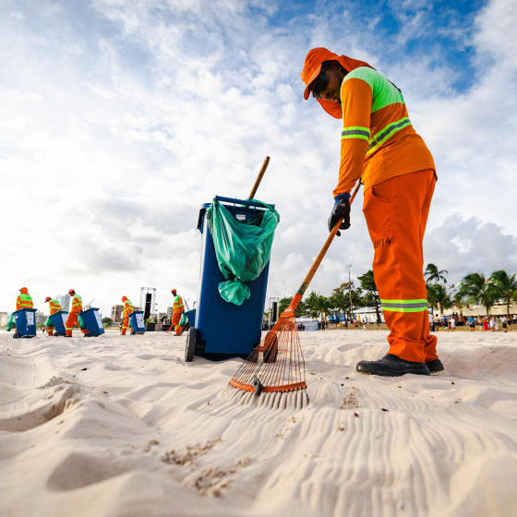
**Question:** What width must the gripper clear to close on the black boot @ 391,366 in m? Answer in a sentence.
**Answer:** It's about 0.10 metres across.

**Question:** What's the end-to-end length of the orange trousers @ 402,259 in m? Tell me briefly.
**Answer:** Estimated 0.90 metres.

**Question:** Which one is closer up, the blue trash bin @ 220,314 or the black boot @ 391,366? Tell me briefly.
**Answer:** Should be the black boot.

